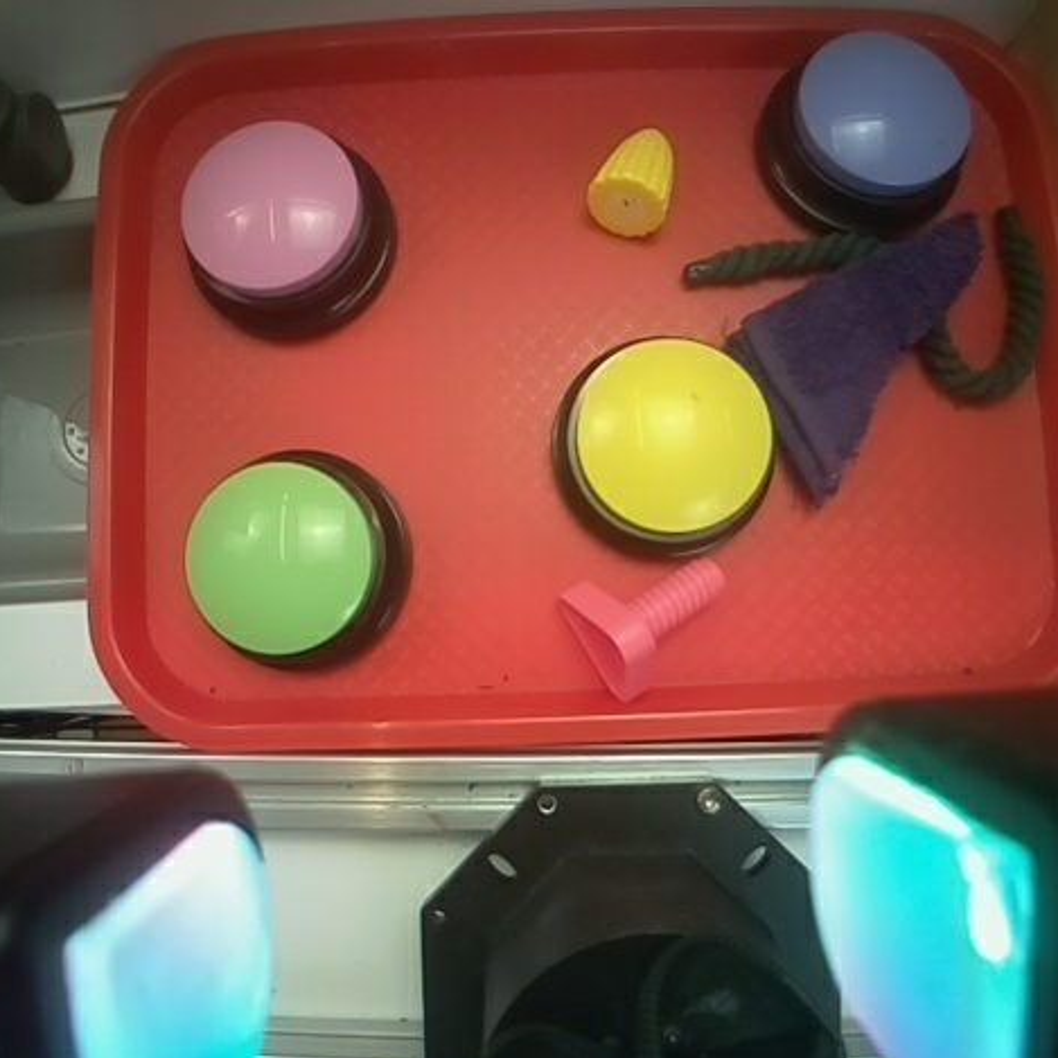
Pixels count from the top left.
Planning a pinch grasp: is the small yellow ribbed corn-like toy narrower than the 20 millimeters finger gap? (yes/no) no
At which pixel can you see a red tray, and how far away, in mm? 479,655, 295 millimeters
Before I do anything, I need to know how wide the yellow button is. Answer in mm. 76
